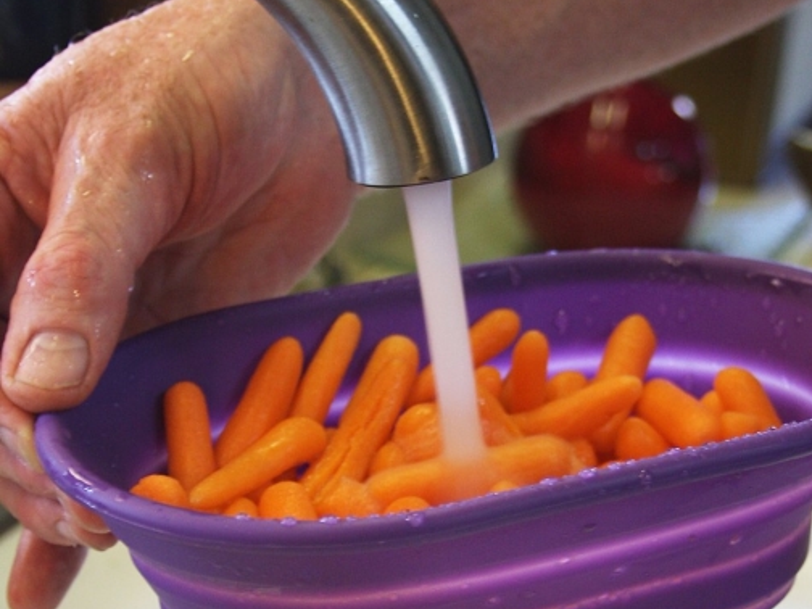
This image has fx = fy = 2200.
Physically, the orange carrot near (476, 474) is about 5.2 centimetres in length.
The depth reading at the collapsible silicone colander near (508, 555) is 49.8 centimetres.
